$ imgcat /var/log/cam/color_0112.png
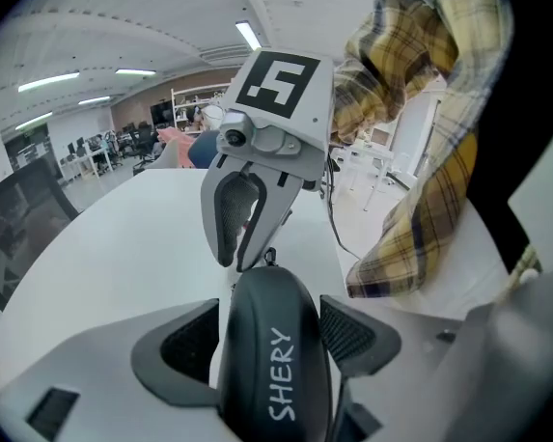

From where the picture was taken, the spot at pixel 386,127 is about 326.1 centimeters away.
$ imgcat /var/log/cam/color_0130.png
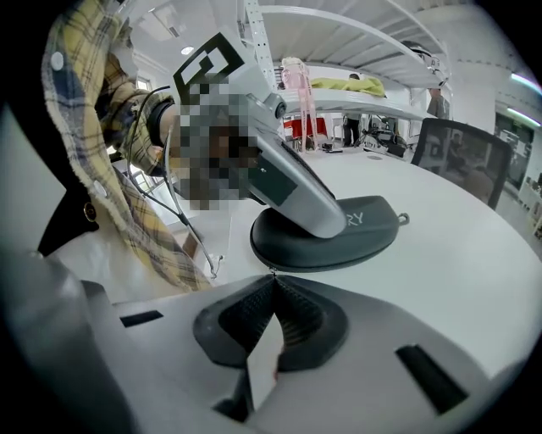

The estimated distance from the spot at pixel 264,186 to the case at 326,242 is 7.4 centimeters.
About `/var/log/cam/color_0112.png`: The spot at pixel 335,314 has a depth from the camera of 8.3 centimeters.
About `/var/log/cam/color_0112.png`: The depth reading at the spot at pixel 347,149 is 164.4 centimeters.
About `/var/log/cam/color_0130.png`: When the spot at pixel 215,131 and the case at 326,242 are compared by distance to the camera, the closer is the spot at pixel 215,131.
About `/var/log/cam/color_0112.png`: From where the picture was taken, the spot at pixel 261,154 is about 12.2 centimeters away.
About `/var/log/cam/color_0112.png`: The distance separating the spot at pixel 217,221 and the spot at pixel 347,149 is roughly 200.0 centimeters.
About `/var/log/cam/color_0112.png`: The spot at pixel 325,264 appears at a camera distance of 19.9 centimeters.
